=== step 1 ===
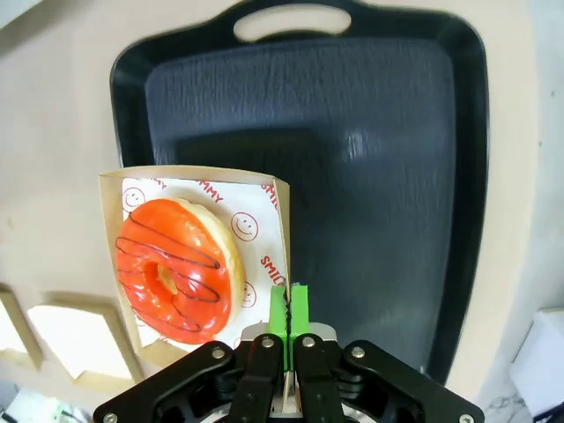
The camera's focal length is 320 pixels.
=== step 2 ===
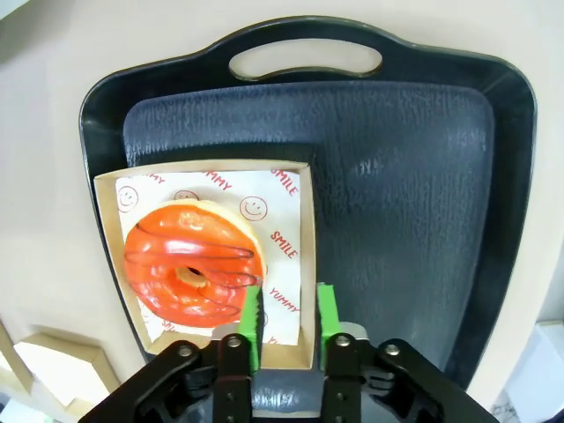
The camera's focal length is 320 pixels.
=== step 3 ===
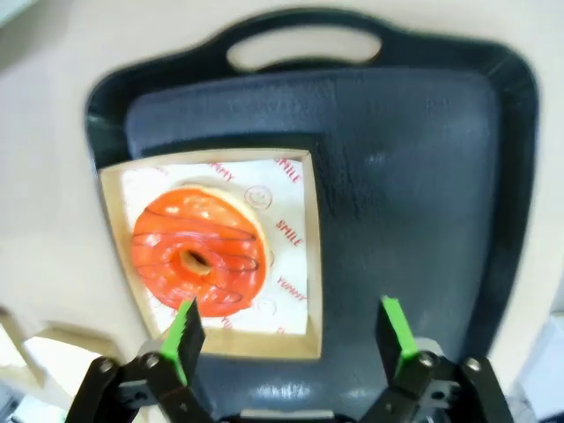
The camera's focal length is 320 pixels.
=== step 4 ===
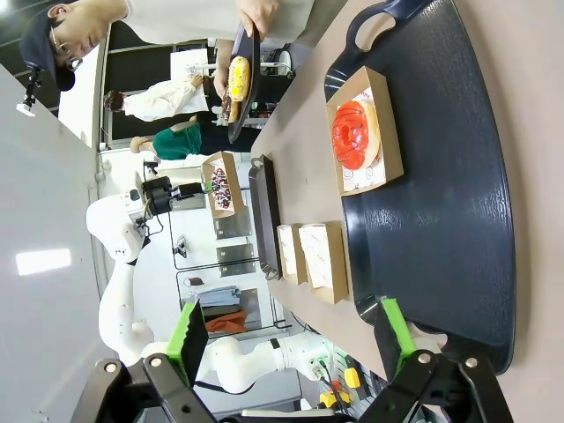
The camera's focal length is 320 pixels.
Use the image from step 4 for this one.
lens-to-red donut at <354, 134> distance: 39 cm.
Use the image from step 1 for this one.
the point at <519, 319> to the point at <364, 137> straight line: 173 cm.
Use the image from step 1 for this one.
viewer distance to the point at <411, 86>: 22 cm.
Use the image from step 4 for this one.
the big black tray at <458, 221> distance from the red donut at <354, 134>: 17 cm.
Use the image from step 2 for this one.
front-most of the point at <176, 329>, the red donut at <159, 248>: The red donut at <159, 248>.
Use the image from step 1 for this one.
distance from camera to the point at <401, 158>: 24 cm.
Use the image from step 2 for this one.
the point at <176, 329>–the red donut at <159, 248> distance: 8 cm.
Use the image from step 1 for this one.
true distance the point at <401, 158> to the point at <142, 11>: 25 cm.
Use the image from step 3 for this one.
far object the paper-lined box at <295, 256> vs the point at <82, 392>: The paper-lined box at <295, 256>.
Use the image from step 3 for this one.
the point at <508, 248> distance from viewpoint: 18 cm.
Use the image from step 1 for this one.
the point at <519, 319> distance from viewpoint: 133 cm.
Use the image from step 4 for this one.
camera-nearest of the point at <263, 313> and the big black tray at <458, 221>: The big black tray at <458, 221>.
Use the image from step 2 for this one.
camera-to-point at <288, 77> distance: 17 cm.
